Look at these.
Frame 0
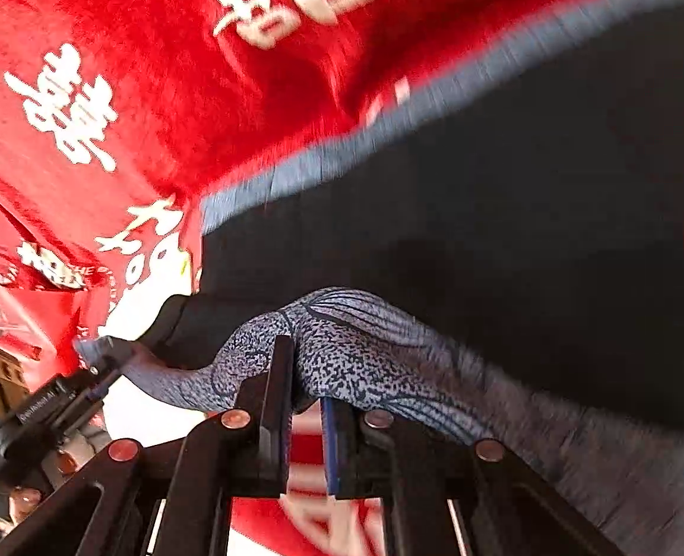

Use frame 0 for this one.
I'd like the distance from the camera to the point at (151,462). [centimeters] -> About 6 cm.
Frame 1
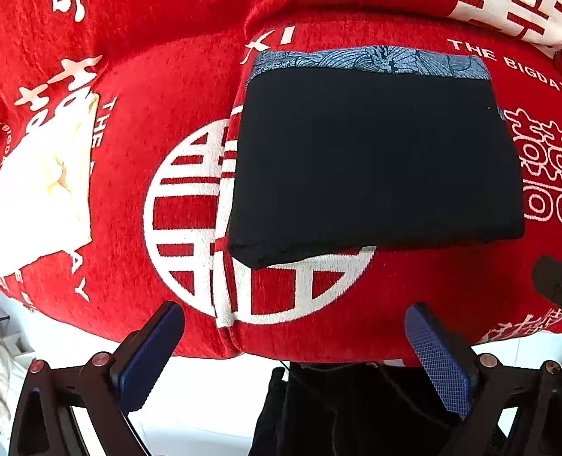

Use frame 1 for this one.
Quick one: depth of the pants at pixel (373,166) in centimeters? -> About 19 cm.
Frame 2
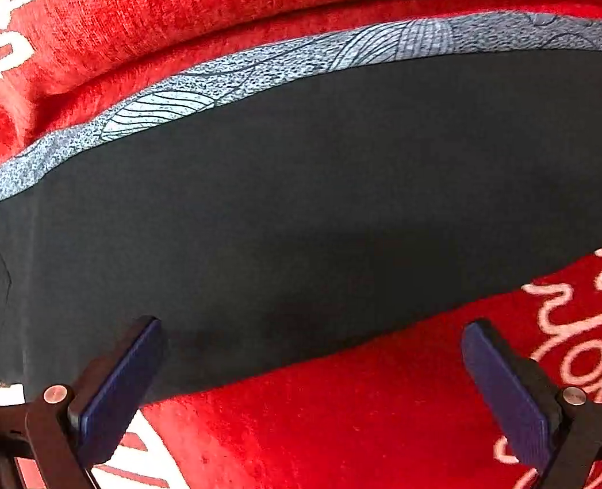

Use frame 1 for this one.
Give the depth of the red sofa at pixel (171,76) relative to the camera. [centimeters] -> About 34 cm.
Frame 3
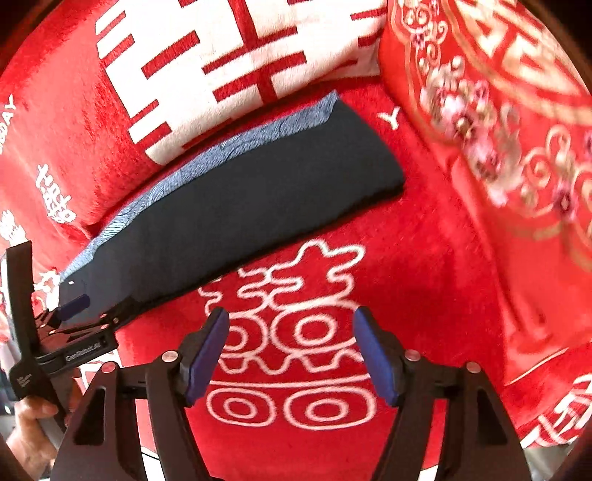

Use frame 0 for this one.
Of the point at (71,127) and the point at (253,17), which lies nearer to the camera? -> The point at (253,17).
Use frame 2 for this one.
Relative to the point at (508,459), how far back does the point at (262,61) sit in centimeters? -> About 5 cm.
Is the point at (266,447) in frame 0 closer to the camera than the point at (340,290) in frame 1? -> Yep.
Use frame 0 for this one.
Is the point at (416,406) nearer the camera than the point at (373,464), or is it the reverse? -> The point at (373,464).
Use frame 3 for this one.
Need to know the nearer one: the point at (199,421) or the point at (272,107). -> The point at (199,421).
